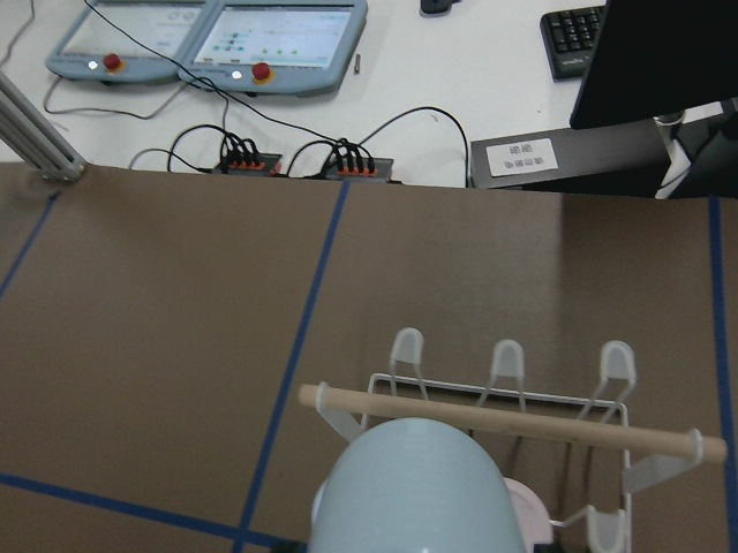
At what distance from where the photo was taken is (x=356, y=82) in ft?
2.88

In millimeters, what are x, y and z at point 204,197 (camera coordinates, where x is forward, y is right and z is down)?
(677, -210, -98)

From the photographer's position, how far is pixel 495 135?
2.547 feet

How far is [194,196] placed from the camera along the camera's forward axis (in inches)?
26.81

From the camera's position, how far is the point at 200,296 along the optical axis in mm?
607

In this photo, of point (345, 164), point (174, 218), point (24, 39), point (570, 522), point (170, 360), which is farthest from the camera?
point (24, 39)

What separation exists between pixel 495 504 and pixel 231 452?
423 mm

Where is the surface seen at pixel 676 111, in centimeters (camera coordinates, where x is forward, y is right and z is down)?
(58.0, 33.3, -17.9)

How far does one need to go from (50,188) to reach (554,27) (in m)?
0.79

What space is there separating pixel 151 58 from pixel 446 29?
20.68 inches

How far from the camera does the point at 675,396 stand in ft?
1.55

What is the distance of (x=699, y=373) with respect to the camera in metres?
0.48

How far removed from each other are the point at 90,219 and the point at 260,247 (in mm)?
245

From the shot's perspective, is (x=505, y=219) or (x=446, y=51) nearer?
(x=505, y=219)

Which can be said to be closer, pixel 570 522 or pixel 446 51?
pixel 570 522

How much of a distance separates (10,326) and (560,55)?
841mm

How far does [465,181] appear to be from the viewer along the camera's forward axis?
74.9cm

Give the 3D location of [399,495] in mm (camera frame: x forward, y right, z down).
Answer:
(140, 8, 58)

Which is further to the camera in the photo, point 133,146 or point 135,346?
point 133,146

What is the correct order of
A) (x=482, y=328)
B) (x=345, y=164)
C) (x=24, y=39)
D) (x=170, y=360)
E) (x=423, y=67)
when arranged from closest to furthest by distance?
(x=482, y=328), (x=170, y=360), (x=345, y=164), (x=423, y=67), (x=24, y=39)

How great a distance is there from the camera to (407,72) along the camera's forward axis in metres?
0.87

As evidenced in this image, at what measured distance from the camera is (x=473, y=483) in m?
0.15

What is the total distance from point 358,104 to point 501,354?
0.60 m
